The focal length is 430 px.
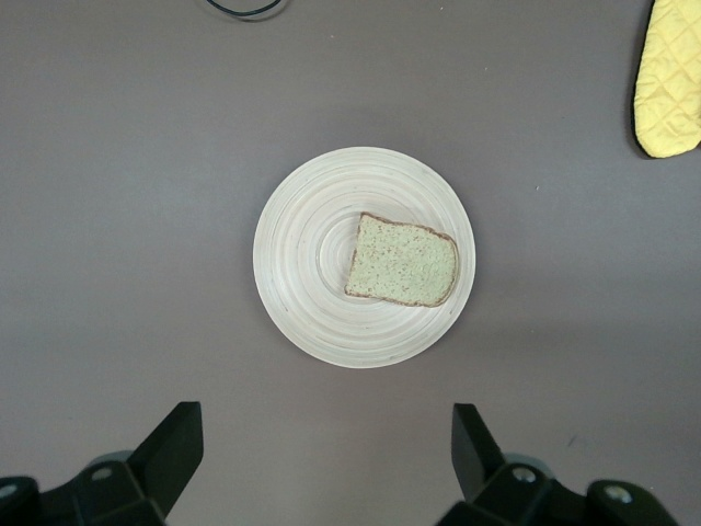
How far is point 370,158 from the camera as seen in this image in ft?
1.874

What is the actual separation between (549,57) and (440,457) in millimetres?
598

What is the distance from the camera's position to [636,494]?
0.313 feet

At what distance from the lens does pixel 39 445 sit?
66.0cm

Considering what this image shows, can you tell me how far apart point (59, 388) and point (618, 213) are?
2.867 feet

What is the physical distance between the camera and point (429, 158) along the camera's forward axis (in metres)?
0.607

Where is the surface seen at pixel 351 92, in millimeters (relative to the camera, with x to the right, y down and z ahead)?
(-4, -248, 600)

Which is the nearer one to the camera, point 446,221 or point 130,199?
point 446,221

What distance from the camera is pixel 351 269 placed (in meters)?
0.597

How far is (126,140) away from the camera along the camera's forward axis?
61.4cm

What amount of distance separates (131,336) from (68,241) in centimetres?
17.0

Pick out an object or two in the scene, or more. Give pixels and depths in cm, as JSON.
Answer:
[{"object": "plate", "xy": [301, 258], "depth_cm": 60.7}]

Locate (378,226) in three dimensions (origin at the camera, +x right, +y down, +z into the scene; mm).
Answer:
(34, -57, 585)

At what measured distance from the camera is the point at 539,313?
617mm

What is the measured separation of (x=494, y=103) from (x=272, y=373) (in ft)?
1.663

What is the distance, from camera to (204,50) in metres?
0.600

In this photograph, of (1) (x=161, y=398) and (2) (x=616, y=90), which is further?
(1) (x=161, y=398)

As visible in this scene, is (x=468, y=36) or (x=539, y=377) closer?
(x=468, y=36)
